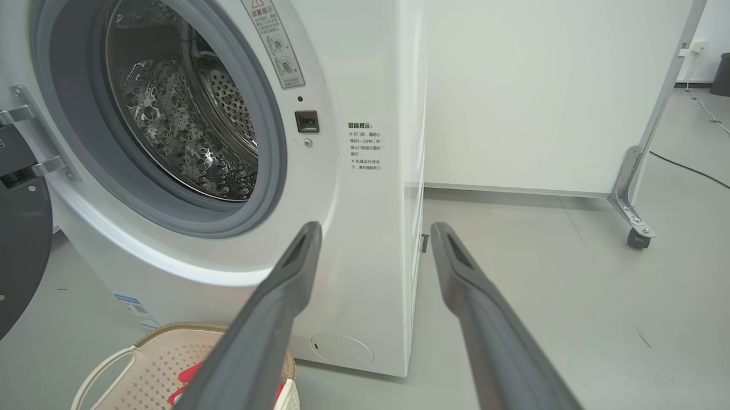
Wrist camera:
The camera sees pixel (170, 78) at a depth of 57.4cm.
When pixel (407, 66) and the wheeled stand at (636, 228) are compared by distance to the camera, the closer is pixel (407, 66).
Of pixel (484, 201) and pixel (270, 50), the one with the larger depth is pixel (484, 201).
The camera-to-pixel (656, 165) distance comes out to 106.7cm.
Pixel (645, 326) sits 53.0cm from the camera.
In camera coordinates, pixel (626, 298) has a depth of 58.7cm.
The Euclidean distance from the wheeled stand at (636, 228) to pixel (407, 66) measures 82.8cm.
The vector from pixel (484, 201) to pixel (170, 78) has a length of 92.9cm.
